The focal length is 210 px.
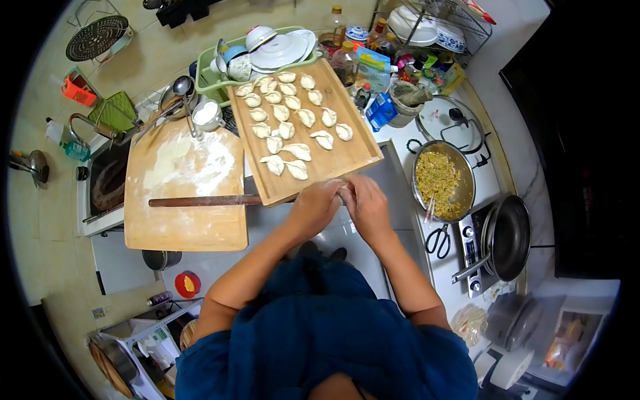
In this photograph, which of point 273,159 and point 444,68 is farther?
point 444,68

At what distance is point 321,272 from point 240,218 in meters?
0.316

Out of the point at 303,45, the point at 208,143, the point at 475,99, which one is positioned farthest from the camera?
the point at 475,99

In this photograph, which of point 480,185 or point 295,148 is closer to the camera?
point 295,148

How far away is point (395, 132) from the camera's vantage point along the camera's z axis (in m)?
0.713

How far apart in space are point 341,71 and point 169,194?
725mm

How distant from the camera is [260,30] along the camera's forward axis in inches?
20.70

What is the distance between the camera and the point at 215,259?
1.402 metres

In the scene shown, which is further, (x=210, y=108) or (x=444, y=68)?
(x=444, y=68)

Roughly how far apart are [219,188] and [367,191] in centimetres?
50.6

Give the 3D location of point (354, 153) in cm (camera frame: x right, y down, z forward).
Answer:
(9.1, -9.6, 54.0)

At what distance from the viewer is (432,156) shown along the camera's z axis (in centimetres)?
63.5

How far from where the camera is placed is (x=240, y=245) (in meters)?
0.599

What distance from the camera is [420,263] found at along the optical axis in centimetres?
69.8

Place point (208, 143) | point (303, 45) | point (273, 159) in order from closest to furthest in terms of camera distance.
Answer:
1. point (273, 159)
2. point (303, 45)
3. point (208, 143)

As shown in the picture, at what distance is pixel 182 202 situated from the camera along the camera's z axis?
588 mm

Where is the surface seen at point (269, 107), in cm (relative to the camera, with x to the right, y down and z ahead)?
(-14.8, -23.6, 54.2)

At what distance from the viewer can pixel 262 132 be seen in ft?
1.663

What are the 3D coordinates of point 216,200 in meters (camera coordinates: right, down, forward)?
(-0.326, 0.036, 0.583)

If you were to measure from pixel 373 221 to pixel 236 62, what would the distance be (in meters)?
0.682

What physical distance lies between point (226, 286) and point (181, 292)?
1.322m

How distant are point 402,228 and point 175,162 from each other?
926 millimetres

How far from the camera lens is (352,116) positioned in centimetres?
54.8
